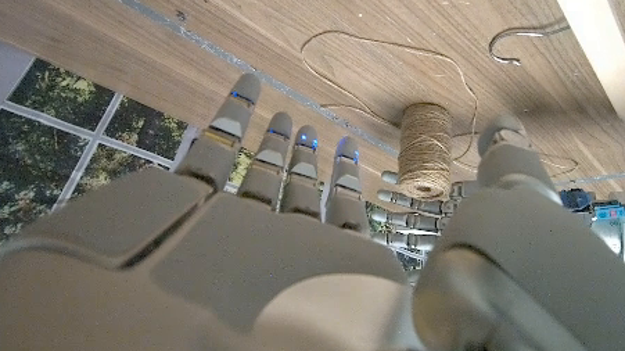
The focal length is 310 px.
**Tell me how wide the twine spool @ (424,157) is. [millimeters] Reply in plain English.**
It measures about 60 mm.

